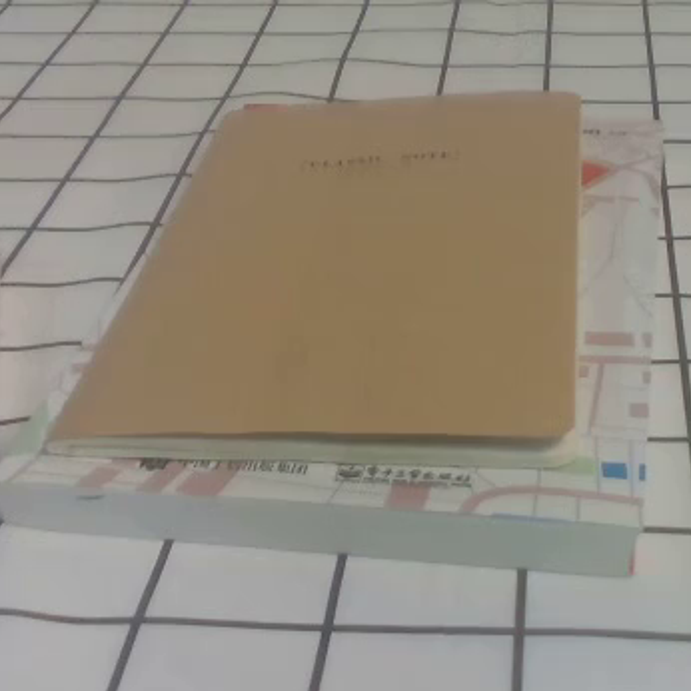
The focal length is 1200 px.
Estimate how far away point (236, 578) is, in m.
0.312
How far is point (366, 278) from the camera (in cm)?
37.4
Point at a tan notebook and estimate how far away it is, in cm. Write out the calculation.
Position in the image: (352, 294)
Opposite edges: (141, 273), (576, 280)
Size in the image = √((576 − 141)² + (280 − 273)²) = 435 px
Real size ≈ 13.8 cm
Depth = focal length × real size / size in the image = 1200 × 13.8 / 435 = 38.1 cm
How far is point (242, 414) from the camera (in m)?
0.326
